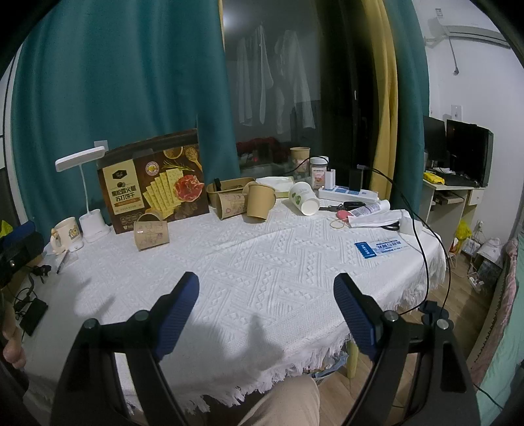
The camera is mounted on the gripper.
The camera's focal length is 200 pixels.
Q: Where in 3D space is the white desk lamp, relative to the camera? Use the camera axes x right, y down, z forward and give the answer in centimeters.
A: (-57.8, 2.2, 49.5)
Q: Hey, could you tell me where the white cup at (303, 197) sits relative to the gripper camera? Give me x, y, z in centimeters, with the axes defined as x right, y down, z forward.
A: (10.0, -5.7, 51.8)
